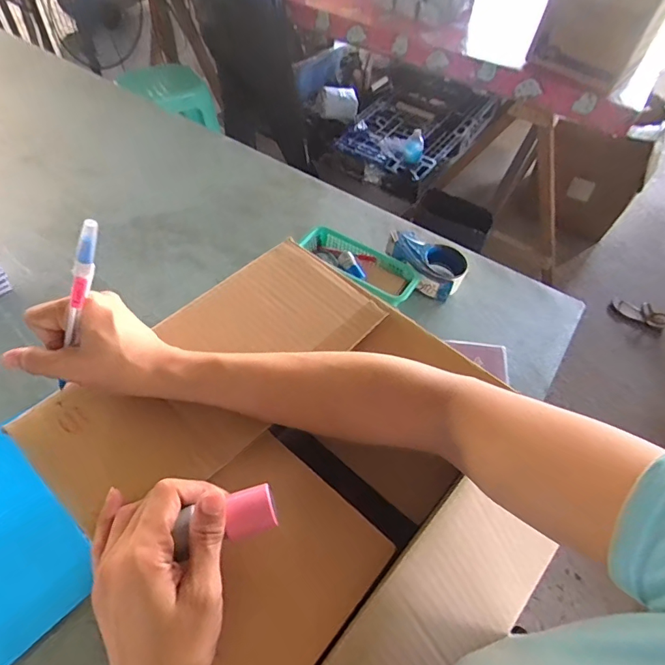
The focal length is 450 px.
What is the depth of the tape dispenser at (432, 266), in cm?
82.8
